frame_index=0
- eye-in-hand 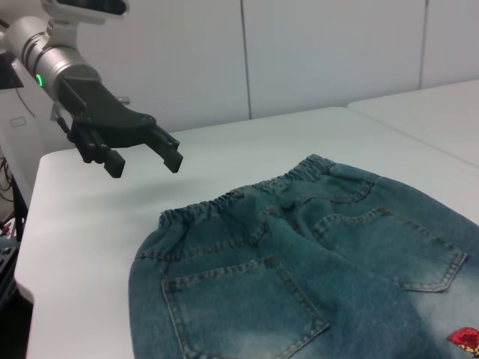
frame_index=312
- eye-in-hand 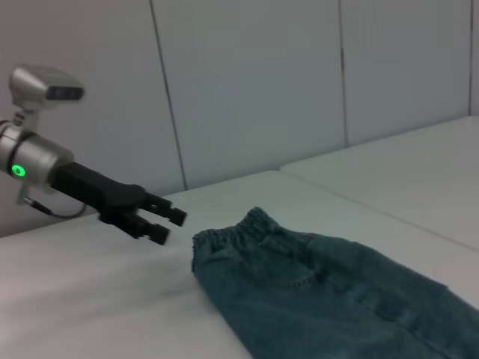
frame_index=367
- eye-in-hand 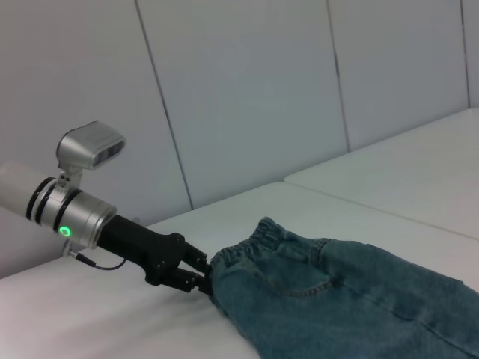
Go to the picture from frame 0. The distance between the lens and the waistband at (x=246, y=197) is 0.574 m.
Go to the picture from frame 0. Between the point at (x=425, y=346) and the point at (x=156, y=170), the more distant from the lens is the point at (x=156, y=170).
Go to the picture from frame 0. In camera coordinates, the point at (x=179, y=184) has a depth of 0.668 m.
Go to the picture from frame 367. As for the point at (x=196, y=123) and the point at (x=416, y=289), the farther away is the point at (x=196, y=123).
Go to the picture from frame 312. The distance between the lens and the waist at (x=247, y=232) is 0.637 m.
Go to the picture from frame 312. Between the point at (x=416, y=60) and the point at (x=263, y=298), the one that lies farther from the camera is the point at (x=416, y=60).
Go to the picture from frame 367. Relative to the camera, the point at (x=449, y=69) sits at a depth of 1.126 m.
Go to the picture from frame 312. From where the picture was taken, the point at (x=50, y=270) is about 0.649 m away.
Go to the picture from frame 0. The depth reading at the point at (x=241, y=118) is 0.927 m.
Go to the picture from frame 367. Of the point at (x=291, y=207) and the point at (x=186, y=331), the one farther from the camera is the point at (x=291, y=207).
